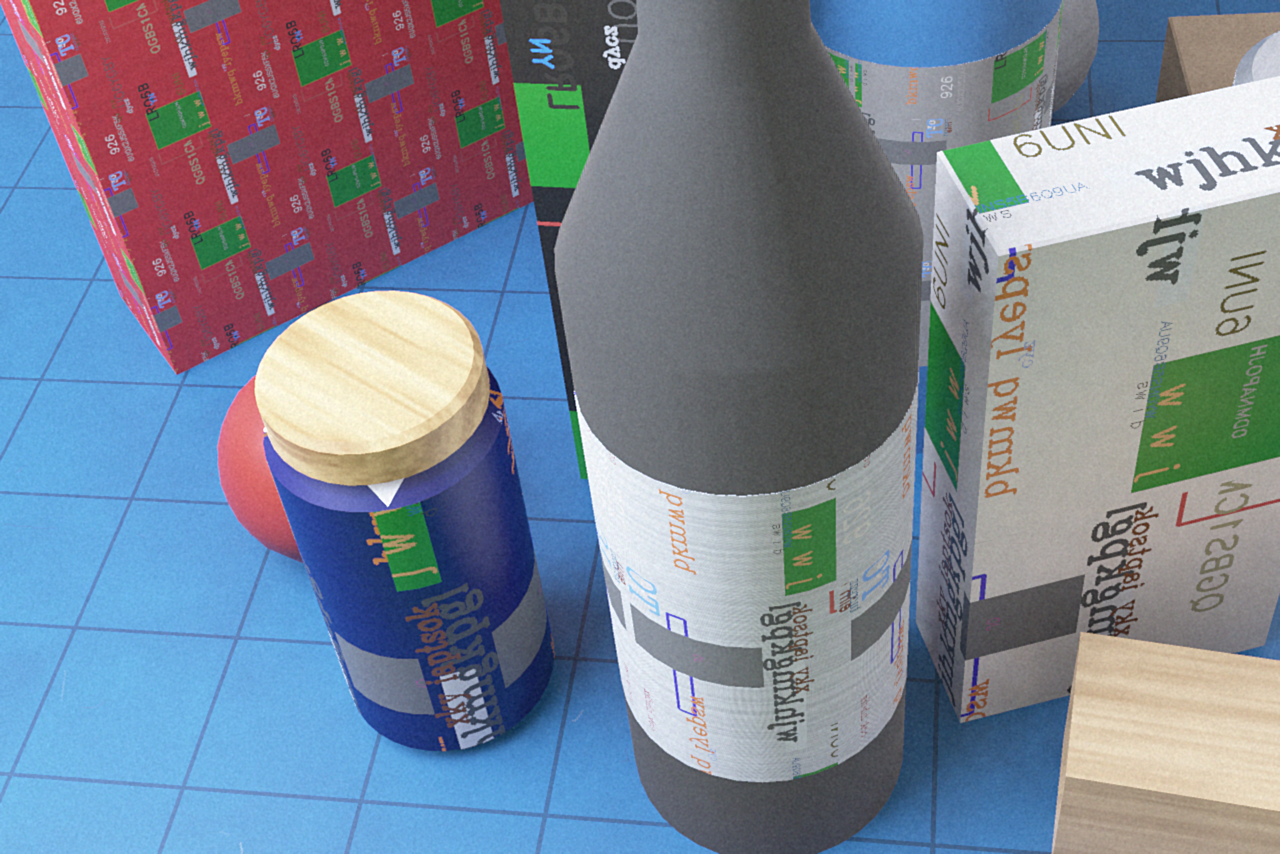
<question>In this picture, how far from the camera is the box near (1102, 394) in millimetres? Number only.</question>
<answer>406</answer>
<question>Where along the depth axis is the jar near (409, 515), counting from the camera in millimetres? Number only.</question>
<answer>422</answer>
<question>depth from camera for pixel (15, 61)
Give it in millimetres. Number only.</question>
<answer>767</answer>
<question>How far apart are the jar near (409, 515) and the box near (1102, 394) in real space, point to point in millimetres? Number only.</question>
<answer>166</answer>
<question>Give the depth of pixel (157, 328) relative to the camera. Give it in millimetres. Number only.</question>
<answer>604</answer>
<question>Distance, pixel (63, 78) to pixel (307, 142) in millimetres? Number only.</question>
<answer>90</answer>
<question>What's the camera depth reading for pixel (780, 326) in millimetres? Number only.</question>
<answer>331</answer>
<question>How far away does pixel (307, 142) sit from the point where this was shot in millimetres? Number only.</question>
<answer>592</answer>
